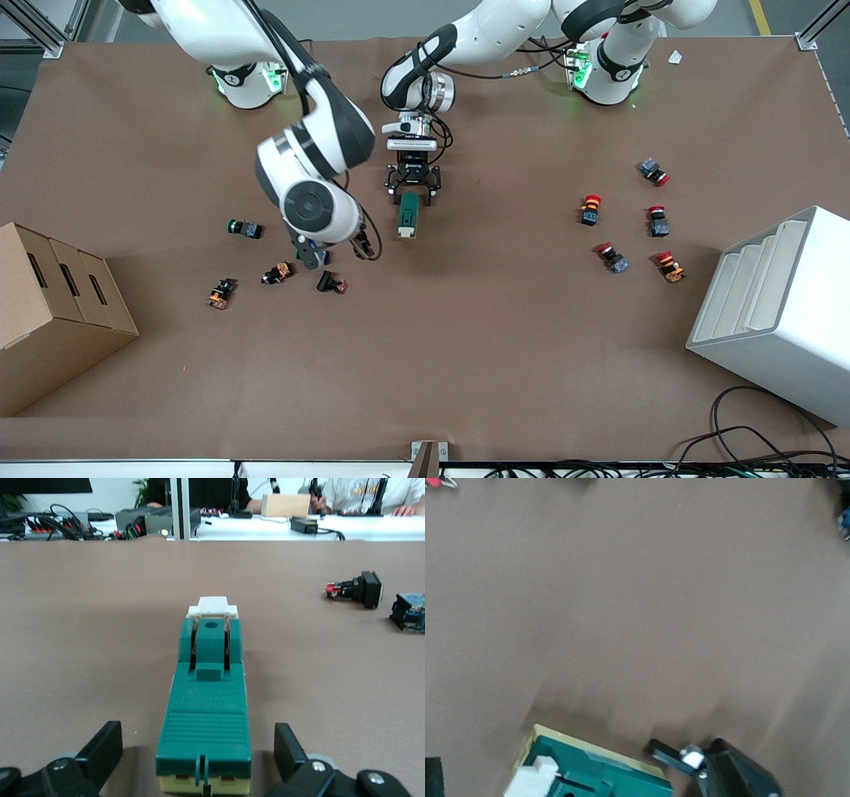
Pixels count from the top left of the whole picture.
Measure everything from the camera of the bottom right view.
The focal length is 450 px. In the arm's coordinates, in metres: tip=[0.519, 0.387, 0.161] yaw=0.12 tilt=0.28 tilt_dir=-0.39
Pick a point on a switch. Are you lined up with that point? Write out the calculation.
Switch: pixel (596, 787)
Spot straight below the gripper: (529, 629)
Error right in the picture ≈ 0.036 m
Error up in the picture ≈ -0.104 m
Picture right, in the arm's axes = (cos(yaw), sin(yaw)) = (cos(0.12), sin(0.12)) = (0.993, 0.120)
Picture up, in the arm's axes = (-sin(yaw), cos(yaw)) = (-0.120, 0.993)
Move = error right · picture right + error up · picture up = 0.036 · (0.993, 0.120) + (-0.104) · (-0.120, 0.993) = (0.048, -0.099) m
Goal = tip + move = (0.519, 0.387) + (0.048, -0.099) = (0.567, 0.288) m
Length of the move = √(0.048² + (-0.099)²) = 0.110 m
Lined up (within 0.02 m)? 0.110 ≥ 0.02, so no
